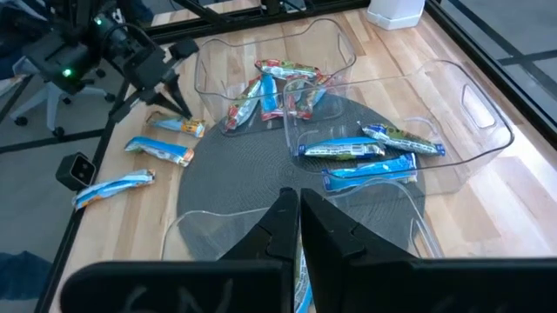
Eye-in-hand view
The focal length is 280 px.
Q: How far from the camera would you say the point at (209,159) is? Answer in inches. A rough figure will do.
A: 19 in.
Q: What distance is the point at (337,12) from the camera at? Answer in inches. A rough figure will do.
A: 29 in.
Q: How far is the point at (415,89) from me, looking through this camera? Answer in inches. A rough figure will do.
A: 21 in.
Q: Guess how far the point at (137,43) is from the lens. Answer in inches. A rough figure will do.
A: 17 in.
Q: What is the distance between the camera and the point at (110,90)? Answer in inches. A rough figure will do.
A: 81 in.
Q: Estimate the distance from the camera to the point at (424,181). Answer in inches. A rough figure will do.
A: 16 in.
Q: I'm checking: the point at (153,270) further than 0.5 in from the camera?
A: Yes.
